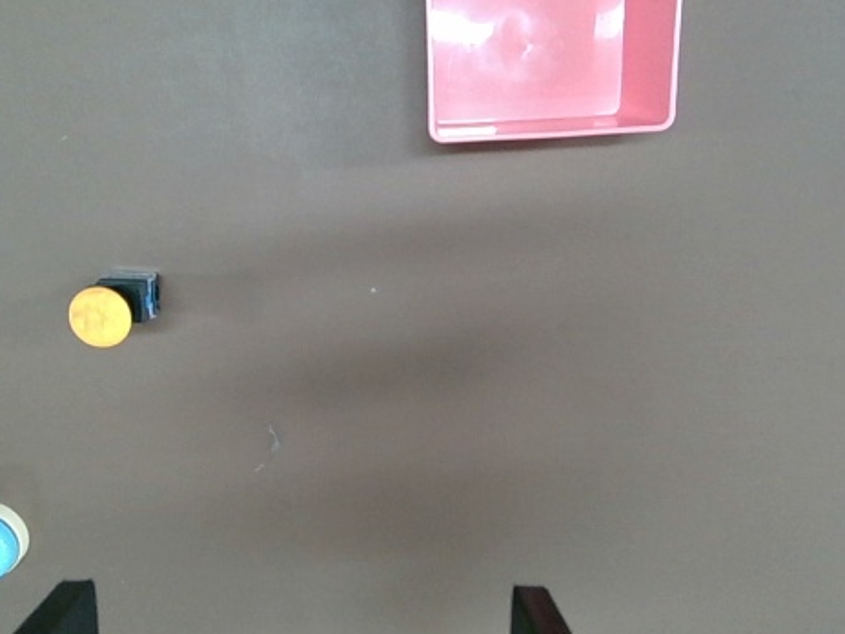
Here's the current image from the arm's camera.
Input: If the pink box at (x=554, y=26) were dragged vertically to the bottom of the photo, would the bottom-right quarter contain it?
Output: yes
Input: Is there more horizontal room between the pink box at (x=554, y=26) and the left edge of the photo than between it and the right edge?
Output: yes
